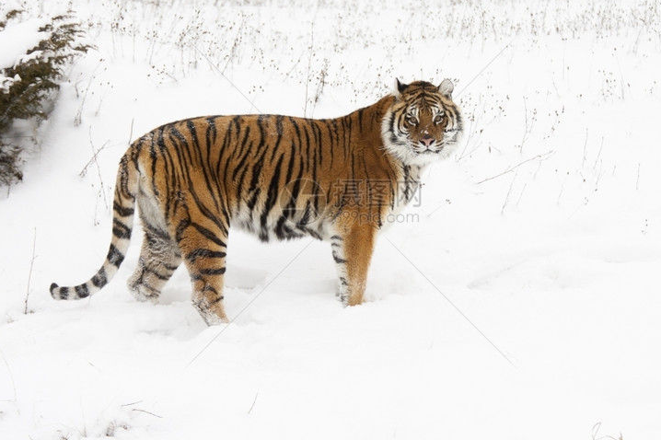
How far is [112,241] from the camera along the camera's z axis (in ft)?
14.2

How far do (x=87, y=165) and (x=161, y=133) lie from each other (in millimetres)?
2363

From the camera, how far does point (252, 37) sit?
10.4 meters

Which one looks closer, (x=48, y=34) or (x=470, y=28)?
(x=48, y=34)

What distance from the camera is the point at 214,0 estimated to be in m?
13.4

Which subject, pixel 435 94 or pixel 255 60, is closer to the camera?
pixel 435 94

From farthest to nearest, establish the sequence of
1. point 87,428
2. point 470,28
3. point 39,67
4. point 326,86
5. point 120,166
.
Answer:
point 470,28, point 326,86, point 39,67, point 120,166, point 87,428

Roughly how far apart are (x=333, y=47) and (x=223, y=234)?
6731 mm

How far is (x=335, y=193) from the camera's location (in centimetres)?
481

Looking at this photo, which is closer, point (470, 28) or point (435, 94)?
point (435, 94)

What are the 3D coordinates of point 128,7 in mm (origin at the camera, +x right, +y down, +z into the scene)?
(-3826, -4024, 11783)

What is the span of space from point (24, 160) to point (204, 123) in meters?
2.94

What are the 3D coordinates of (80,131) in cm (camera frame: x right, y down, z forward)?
(-274, -98, 687)

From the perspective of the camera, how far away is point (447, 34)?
10.9 metres

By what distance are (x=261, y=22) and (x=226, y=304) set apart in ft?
27.2

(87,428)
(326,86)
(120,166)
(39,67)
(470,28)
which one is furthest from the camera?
(470,28)

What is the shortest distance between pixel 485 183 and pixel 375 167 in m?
2.28

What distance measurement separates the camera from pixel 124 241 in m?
4.34

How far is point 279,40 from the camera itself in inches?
421

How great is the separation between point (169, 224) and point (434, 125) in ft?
7.00

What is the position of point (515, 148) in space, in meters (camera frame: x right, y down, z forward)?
(2.17, -0.84, 7.21)

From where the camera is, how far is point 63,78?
23.5ft

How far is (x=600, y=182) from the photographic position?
6433 millimetres
